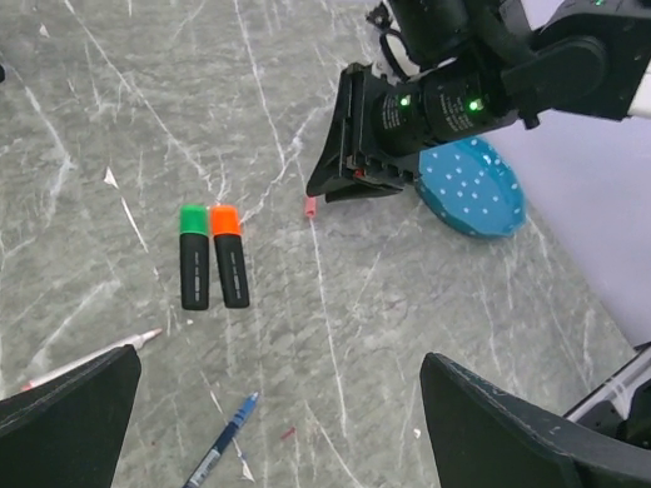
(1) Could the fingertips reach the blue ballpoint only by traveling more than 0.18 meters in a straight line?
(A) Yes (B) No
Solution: A
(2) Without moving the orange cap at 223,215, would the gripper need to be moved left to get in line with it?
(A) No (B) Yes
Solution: B
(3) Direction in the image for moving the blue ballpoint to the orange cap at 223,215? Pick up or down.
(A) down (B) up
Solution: B
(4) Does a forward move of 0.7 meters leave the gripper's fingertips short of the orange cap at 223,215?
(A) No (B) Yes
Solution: A
